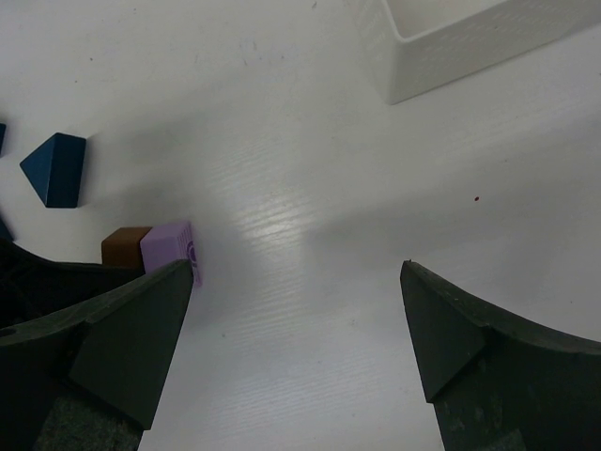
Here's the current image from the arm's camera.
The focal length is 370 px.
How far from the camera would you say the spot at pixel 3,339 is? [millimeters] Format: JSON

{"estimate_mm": 70}

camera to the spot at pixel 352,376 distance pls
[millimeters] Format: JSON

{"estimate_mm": 268}

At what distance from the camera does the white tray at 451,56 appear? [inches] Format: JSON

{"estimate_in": 7.6}

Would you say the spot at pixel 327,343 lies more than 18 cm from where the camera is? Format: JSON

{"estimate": true}

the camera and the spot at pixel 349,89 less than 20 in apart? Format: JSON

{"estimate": true}

